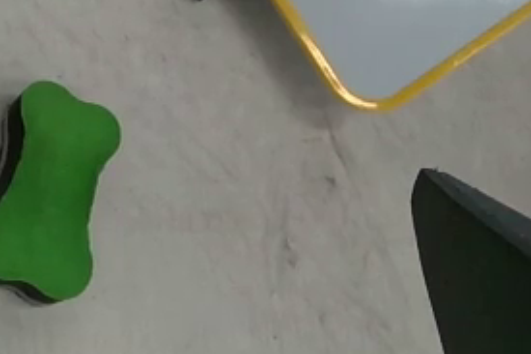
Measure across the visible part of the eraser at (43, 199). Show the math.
Physical span: about 7.2 cm
Endpoints: (23, 296), (67, 89)
Span in pixels = sqrt((67 - 23)^2 + (296 - 89)^2) = 212 px
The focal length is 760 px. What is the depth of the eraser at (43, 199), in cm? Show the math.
Distance from the camera = focal length * physical span / span in pixels = 760 * 7.2 / 212 = 25.8 cm
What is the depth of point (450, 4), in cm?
35.5
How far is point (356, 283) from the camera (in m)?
0.34
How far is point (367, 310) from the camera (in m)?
0.34
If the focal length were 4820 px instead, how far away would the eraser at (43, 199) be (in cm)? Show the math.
Distance from the camera = focal length * physical span / span in pixels = 4820 * 7.2 / 212 = 163.7 cm
